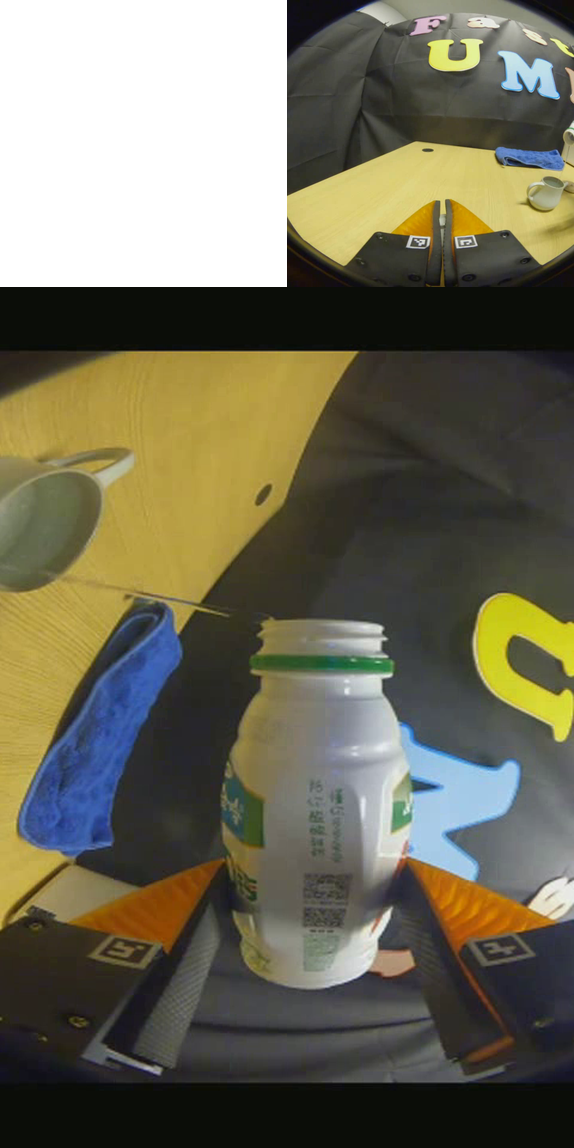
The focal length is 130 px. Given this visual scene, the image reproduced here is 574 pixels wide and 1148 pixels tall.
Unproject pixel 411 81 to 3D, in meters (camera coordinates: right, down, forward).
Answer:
(-0.123, -0.430, 0.690)

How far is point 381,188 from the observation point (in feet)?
0.958

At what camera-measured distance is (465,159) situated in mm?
525

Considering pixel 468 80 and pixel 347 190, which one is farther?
pixel 468 80

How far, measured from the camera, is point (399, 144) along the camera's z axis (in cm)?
84.4

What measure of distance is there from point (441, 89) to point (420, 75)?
17.1cm

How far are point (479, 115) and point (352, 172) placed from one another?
0.657m

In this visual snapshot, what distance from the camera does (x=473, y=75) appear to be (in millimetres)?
591

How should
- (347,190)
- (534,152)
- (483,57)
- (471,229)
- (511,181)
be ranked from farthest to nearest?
(483,57), (534,152), (511,181), (347,190), (471,229)

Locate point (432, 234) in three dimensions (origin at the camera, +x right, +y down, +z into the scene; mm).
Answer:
(0, 68, 63)

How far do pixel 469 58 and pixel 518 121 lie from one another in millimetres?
505

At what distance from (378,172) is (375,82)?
2.424ft

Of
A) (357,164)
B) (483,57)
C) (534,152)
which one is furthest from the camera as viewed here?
(357,164)

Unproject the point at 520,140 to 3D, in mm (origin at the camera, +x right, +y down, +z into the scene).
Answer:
(487, -18, 567)

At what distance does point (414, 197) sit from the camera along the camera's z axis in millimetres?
271

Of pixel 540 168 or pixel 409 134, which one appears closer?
pixel 540 168

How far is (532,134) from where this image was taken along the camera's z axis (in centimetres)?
52.9

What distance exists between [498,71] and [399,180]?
77.6cm

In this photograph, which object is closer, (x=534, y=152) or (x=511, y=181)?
(x=511, y=181)

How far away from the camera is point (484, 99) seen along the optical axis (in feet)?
1.968

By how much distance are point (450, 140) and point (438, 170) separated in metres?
0.342

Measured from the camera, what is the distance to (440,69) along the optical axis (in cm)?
62.8

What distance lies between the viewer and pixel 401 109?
75.7 cm
